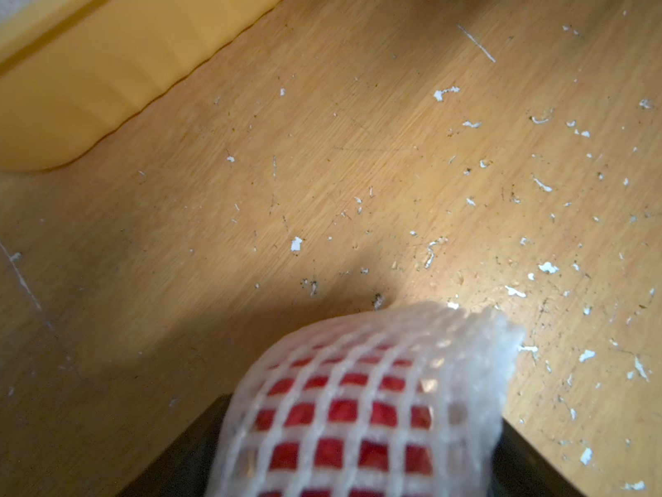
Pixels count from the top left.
Need depth of the spot at pixel <113, 252> from the camera. A rough figure will do. Reply in plain English. The image puts the spot at pixel <113, 252> at a depth of 15cm.
What's the distance from my viewpoint to the spot at pixel <394, 229>? A rough figure will do. Reply in plain English. The depth of the spot at pixel <394, 229> is 15cm.
How far does the camera sit from the spot at pixel <454, 43>? A rough figure will do. Reply in plain English. Judging by eye, the spot at pixel <454, 43> is 17cm from the camera.
distance camera the spot at pixel <41, 415>
A rough figure will do. Reply in plain English. The spot at pixel <41, 415> is at a depth of 14cm.
